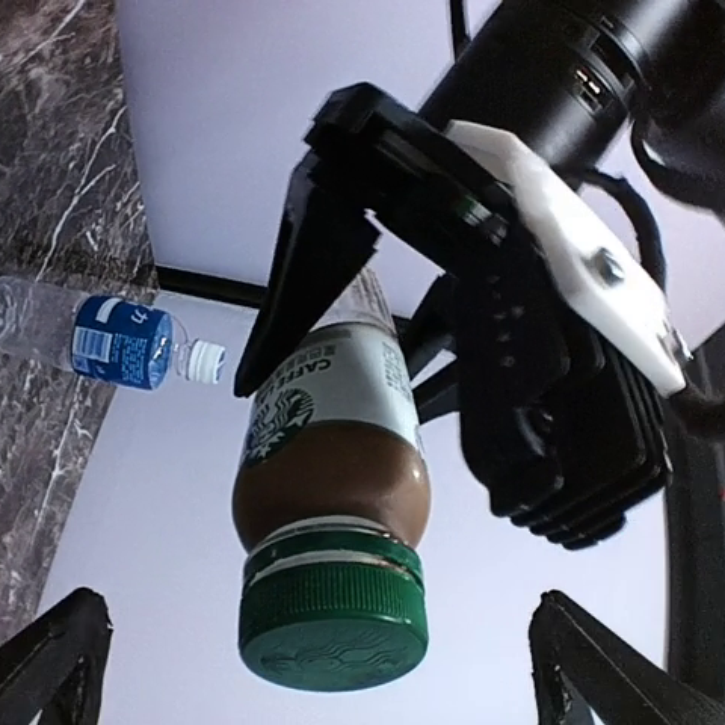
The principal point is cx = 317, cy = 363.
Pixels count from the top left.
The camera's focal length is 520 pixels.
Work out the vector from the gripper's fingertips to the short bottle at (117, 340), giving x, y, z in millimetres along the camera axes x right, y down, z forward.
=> (-144, -69, 262)
